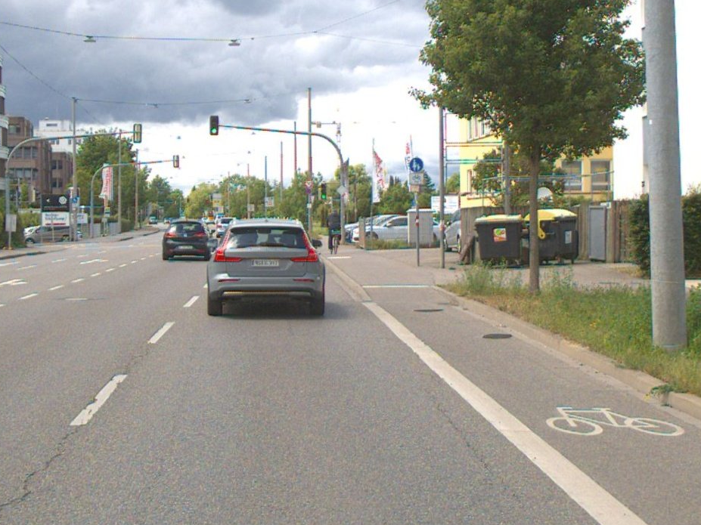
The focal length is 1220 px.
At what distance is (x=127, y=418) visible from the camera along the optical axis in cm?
903

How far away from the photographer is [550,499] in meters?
6.65

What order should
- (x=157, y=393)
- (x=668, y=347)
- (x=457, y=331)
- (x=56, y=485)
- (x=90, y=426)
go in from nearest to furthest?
(x=56, y=485) < (x=90, y=426) < (x=157, y=393) < (x=668, y=347) < (x=457, y=331)

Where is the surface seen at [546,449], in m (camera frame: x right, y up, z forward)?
(1.28, -1.17, 8.12)

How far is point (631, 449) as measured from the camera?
826cm

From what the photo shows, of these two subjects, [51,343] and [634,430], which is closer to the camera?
[634,430]

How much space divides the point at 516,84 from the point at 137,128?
45011 millimetres

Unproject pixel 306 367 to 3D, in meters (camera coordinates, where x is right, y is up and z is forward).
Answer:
(-0.44, -1.01, 12.35)

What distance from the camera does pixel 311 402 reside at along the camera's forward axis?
9.99m

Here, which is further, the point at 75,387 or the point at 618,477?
the point at 75,387

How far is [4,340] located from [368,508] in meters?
9.28

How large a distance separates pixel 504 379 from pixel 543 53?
10.00 meters

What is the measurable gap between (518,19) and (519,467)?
46.1ft

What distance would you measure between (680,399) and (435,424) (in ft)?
8.55

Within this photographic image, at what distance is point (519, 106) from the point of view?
70.5 ft

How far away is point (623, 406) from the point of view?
10201 millimetres

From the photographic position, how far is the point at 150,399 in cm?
1001

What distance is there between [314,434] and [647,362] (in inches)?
180

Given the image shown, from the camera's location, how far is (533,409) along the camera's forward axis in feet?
32.4

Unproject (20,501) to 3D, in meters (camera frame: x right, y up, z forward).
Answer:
(-1.71, -1.18, 6.30)

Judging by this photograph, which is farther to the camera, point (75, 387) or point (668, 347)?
point (668, 347)

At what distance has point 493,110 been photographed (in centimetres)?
2224

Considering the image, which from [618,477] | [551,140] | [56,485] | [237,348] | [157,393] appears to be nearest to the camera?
[56,485]
